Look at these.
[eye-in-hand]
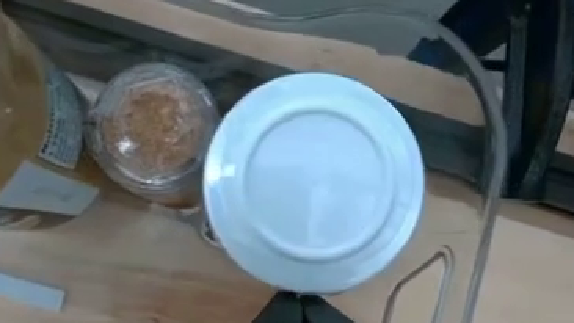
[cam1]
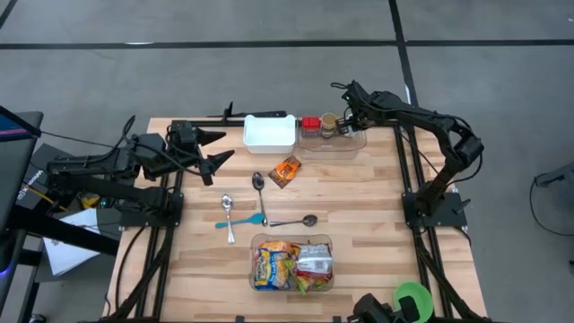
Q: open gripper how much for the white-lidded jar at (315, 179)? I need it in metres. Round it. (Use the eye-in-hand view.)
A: 0.04 metres.
